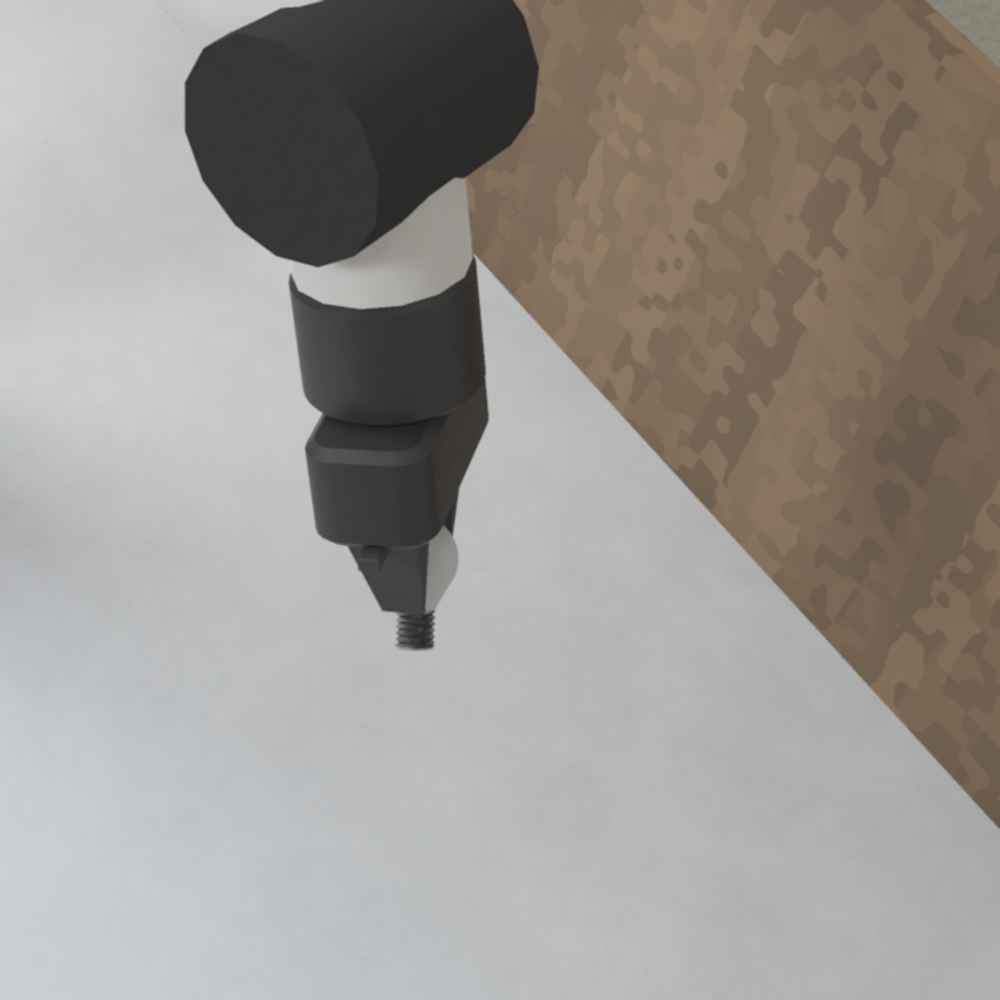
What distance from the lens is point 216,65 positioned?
3.001 feet

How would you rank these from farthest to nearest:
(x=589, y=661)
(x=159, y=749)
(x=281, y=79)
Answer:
1. (x=589, y=661)
2. (x=159, y=749)
3. (x=281, y=79)

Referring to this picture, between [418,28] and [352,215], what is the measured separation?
0.236ft

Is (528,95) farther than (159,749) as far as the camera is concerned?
No

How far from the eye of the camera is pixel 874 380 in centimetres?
130.5

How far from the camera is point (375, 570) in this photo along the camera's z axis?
995 millimetres

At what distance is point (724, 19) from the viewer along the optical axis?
51.06 inches

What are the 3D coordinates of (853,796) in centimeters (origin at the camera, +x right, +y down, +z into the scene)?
(18.6, 15.6, 133.8)

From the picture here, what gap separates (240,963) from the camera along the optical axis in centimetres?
117.6

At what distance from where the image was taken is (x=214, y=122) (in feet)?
3.055

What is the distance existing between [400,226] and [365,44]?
74 millimetres

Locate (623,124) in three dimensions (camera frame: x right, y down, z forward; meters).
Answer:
(0.067, -0.204, 1.383)

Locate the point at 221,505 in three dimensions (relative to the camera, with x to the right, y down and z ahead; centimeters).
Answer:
(-14.8, 0.3, 134.8)

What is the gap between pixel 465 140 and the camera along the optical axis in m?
0.936

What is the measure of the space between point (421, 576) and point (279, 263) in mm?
490

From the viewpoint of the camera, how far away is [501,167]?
4.847ft

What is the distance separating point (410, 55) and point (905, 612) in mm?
548

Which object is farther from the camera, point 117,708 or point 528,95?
point 117,708

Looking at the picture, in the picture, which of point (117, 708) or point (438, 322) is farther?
point (117, 708)

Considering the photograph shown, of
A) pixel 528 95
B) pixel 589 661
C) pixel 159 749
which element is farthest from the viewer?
pixel 589 661

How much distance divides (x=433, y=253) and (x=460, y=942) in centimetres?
40.0

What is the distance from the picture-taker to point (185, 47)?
5.169 feet

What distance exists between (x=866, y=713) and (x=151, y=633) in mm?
389
